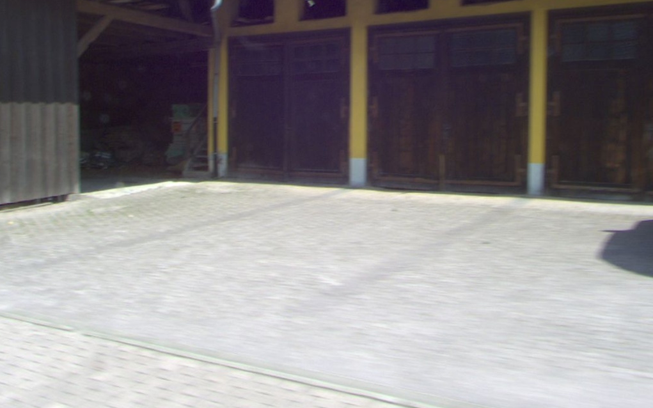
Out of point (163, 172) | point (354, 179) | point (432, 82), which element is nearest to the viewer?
point (432, 82)

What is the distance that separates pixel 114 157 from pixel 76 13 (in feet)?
33.3

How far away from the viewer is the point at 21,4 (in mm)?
11103

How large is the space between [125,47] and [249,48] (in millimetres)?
4531

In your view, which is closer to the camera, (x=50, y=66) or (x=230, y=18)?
(x=50, y=66)

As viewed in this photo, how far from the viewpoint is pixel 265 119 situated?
50.5ft

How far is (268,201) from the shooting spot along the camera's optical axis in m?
12.3

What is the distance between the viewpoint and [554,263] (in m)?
6.83

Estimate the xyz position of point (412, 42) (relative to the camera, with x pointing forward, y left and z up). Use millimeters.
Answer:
(13245, -1832, 3324)

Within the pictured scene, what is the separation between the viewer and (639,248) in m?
7.68

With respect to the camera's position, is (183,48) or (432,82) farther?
(183,48)

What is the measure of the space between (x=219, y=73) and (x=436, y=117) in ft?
19.5

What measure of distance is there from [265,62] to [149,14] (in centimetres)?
294

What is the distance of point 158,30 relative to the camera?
15.4m

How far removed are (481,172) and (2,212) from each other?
30.0ft

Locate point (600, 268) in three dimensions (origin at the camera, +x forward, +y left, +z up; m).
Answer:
(6.64, -2.83, -0.64)

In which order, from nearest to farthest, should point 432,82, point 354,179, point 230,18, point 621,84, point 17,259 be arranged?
point 17,259 < point 621,84 < point 432,82 < point 354,179 < point 230,18

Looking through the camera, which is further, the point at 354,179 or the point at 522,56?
the point at 354,179

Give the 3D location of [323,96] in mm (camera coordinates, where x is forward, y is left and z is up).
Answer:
(14532, 76, 2408)

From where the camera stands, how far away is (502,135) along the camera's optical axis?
12548 mm

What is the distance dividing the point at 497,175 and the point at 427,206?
2.13 m

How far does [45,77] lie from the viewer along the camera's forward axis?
1165 centimetres

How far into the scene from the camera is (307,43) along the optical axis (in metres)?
14.5
